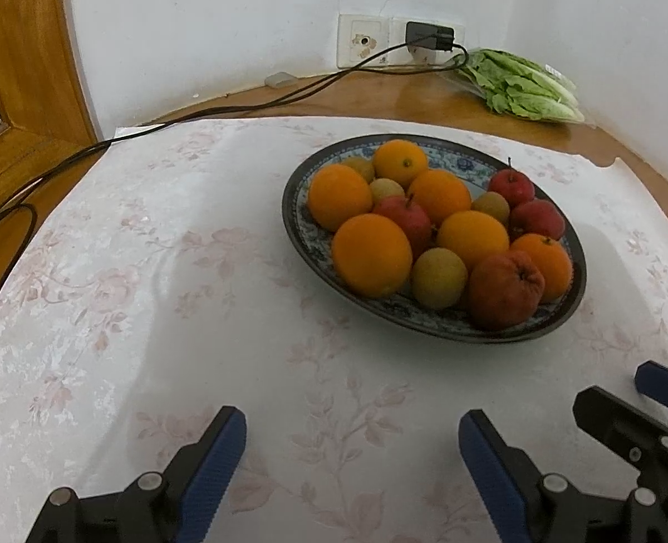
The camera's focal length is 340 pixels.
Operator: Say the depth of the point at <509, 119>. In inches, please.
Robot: 15 inches.
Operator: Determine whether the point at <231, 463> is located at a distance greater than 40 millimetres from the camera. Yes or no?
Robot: Yes.
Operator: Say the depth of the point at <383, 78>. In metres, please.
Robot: 0.43 metres.
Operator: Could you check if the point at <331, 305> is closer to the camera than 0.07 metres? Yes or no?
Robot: No.
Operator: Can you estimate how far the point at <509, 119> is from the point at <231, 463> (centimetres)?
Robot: 46 centimetres.
